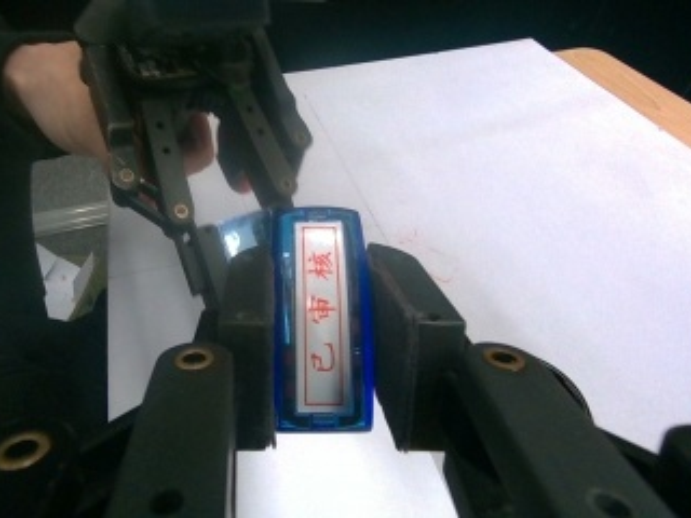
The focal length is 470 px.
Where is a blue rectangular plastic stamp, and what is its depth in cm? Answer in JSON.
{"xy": [324, 333], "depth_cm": 8.9}
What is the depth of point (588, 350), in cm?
27.9
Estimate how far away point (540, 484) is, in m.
0.049
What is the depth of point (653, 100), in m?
0.489
